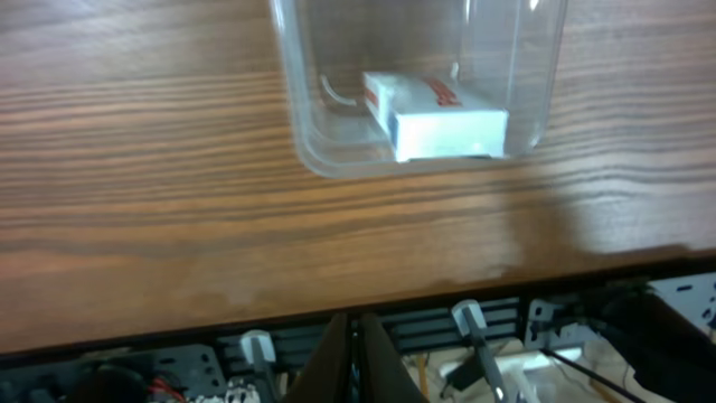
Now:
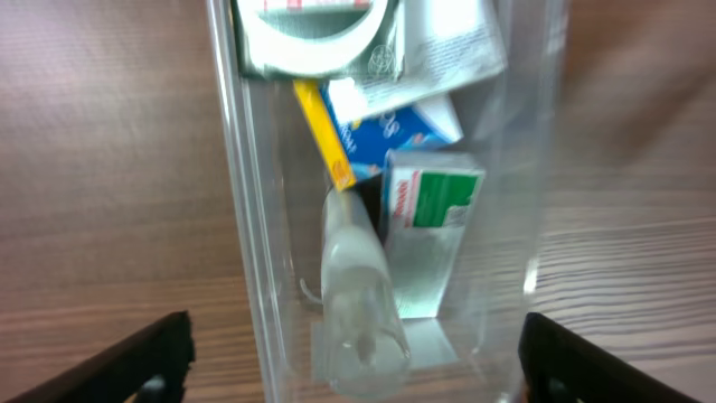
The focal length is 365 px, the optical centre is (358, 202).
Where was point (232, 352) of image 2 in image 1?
[259, 157]
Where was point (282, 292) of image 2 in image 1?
[305, 91]
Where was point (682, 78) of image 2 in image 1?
out of view
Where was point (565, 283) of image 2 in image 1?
[594, 90]
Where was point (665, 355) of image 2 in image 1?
[690, 177]
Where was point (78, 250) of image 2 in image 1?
[105, 40]
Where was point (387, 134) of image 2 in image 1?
out of view
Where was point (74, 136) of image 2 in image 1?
out of view
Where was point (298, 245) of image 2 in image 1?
[320, 37]
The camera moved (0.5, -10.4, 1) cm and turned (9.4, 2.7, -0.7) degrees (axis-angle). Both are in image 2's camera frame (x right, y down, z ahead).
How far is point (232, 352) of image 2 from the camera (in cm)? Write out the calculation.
Same point in image 1: (259, 157)
Lens distortion: small
With the camera's turn undone = (259, 157) rotated by (-9.4, -2.7, 0.7) degrees = (241, 216)
Parallax in y = 216 - 352 = -136 px
Pixels from centre = 216 - 202 = 14 px
Depth = (focal length × move down - pixels from centre × move ahead) / parallax = (365 × (-10.4) - 14 × 1) / (-136) = (-3796 - 14) / (-136) = -3810 / (-136) = 28.0 cm
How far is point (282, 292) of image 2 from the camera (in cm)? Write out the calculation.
Same point in image 1: (305, 91)
Lens distortion: small
With the camera's turn undone = (305, 91) rotated by (-9.4, -2.7, 0.7) degrees = (290, 153)
Parallax in y = 153 - 292 = -139 px
Pixels from centre = 153 - 202 = -49 px
Depth = (focal length × move down - pixels from centre × move ahead) / parallax = (365 × (-10.4) - (-49) × 1) / (-139) = (-3796 - (-49)) / (-139) = -3747 / (-139) = 27.0 cm
